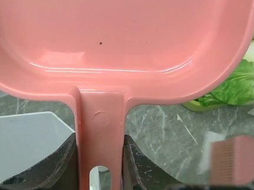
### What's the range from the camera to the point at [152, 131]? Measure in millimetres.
around 612 millimetres

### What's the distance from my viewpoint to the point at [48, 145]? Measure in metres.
around 0.380 metres

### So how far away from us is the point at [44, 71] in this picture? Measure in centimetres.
around 13.5 centimetres

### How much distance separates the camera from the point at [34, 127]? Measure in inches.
around 13.5 inches

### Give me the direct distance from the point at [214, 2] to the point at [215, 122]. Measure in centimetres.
around 54.9 centimetres

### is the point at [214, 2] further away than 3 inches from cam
yes

